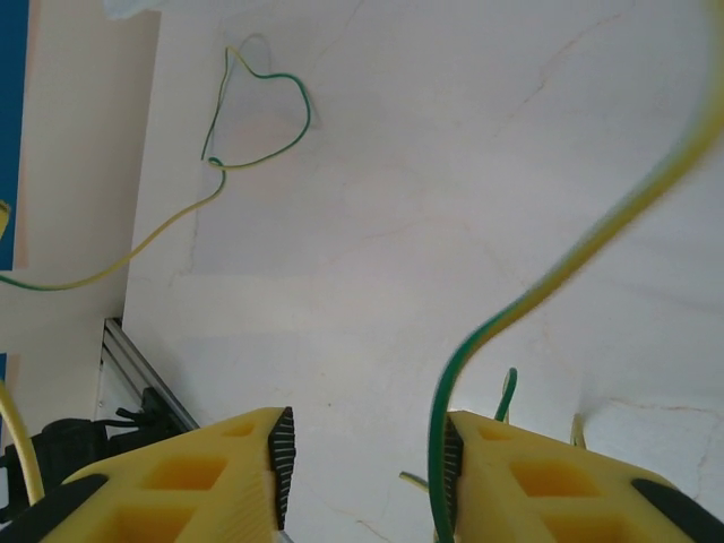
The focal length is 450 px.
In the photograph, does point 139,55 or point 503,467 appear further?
point 139,55

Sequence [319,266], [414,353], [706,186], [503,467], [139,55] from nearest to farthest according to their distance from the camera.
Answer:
[503,467] < [706,186] < [414,353] < [319,266] < [139,55]

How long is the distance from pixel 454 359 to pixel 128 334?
21.62 inches

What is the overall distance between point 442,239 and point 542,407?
0.102 meters

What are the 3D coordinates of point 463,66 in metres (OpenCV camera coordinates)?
(0.058, -0.115, 0.247)

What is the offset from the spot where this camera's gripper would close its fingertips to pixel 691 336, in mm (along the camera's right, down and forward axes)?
(128, -8, 77)

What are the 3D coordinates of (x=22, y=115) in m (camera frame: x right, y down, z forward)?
(-0.437, -0.202, 0.570)

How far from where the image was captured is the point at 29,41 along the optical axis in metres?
0.556

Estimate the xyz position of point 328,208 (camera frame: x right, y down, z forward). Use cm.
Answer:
(-2.3, -4.6, 32.6)

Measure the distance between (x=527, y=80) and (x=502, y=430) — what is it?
196mm

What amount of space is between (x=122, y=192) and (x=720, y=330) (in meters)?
0.724

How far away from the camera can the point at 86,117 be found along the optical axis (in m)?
0.616

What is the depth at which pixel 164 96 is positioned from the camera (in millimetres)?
556

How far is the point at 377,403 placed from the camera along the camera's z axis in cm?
28.7

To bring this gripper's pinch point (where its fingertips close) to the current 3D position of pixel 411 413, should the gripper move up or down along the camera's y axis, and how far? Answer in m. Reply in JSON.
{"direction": "down", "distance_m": 0.052}

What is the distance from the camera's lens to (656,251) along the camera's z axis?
0.589ft

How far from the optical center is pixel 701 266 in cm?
16.9

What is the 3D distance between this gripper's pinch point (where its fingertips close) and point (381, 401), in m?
0.198

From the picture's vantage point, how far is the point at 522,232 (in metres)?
0.221

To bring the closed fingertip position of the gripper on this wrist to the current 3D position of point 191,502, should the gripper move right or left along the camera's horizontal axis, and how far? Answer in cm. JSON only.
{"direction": "left", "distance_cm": 2.4}

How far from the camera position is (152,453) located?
70mm

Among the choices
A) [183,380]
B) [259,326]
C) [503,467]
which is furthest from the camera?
[183,380]

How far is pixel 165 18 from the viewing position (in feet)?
1.843

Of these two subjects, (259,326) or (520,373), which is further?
(259,326)

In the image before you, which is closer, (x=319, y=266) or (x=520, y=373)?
(x=520, y=373)

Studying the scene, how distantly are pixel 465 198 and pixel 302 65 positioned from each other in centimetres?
19.5

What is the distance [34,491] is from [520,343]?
1.372 feet
